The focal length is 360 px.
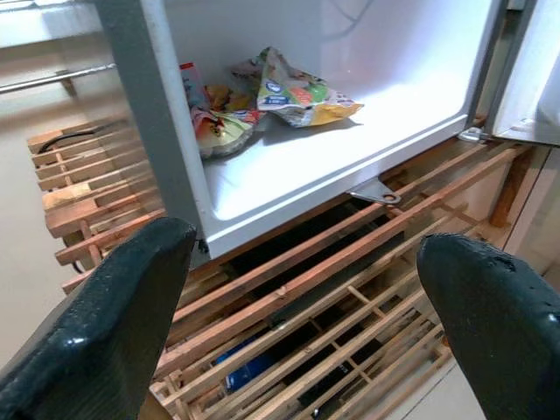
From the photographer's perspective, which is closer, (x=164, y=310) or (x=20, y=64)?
(x=164, y=310)

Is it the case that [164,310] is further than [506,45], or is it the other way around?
[506,45]

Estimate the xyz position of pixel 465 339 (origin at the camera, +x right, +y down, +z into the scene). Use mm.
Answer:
(44, 31, 83)

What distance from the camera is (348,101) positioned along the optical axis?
40.2 cm

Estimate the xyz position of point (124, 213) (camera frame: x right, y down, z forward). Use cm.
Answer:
(-15.3, 0.7, 34.9)

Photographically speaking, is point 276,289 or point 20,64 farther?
point 20,64

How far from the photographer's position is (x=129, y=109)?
21.2 cm

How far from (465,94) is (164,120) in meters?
0.37

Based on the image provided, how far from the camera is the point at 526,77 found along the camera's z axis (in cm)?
39.3

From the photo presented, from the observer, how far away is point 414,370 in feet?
2.66

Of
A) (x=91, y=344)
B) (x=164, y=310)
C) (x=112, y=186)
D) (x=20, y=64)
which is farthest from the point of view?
(x=20, y=64)

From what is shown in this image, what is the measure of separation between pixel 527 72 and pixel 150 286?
0.47m

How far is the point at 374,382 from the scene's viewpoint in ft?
2.22

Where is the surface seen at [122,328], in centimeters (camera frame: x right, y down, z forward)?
(-2.7, 2.1, 6.1)

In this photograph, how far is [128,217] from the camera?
346 millimetres

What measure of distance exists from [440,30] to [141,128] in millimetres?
392

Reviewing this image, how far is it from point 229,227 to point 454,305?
0.22 meters

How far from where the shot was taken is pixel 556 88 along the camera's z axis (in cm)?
41.0

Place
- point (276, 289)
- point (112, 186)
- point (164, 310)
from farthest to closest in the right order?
point (112, 186)
point (276, 289)
point (164, 310)

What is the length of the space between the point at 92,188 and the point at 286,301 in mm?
256

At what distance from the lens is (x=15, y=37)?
47.7 centimetres

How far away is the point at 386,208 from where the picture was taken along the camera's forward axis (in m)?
0.36

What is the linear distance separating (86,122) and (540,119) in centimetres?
64.8
